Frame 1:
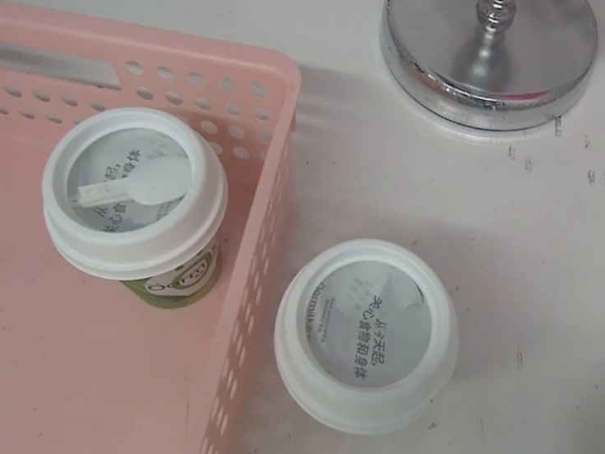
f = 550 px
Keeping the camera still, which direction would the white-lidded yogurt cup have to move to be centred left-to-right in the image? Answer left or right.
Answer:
Right
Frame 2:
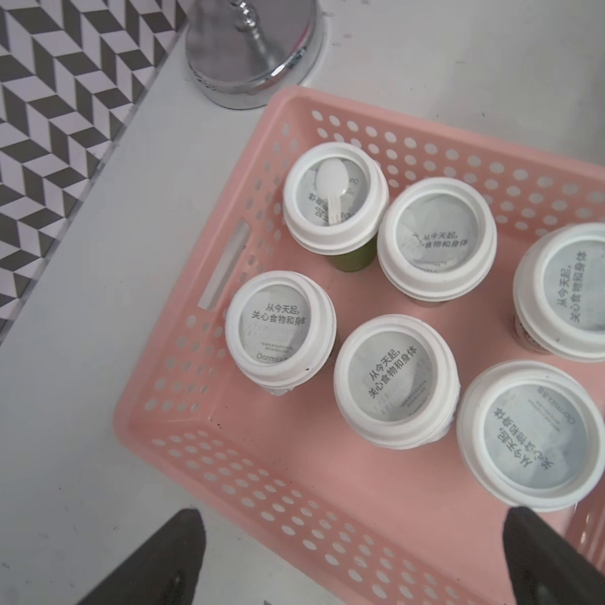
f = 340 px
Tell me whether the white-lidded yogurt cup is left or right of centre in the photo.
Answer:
Right
